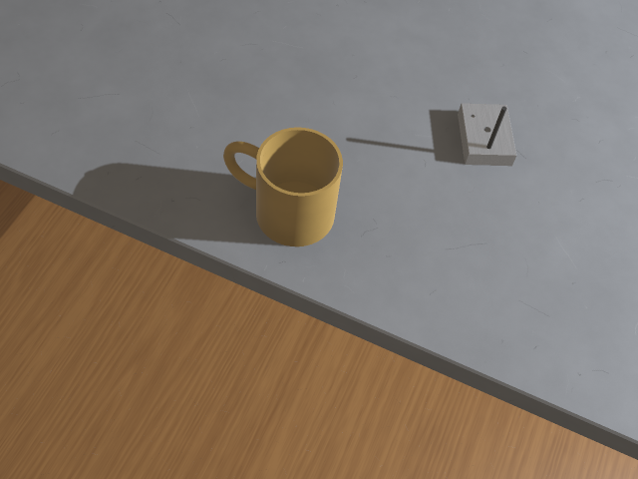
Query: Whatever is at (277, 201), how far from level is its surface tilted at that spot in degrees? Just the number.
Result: 90
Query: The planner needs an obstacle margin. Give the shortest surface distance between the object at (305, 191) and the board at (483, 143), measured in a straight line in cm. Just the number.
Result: 14.1
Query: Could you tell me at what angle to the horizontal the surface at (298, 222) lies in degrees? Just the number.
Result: 90
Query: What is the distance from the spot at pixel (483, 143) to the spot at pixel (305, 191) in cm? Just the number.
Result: 18.1
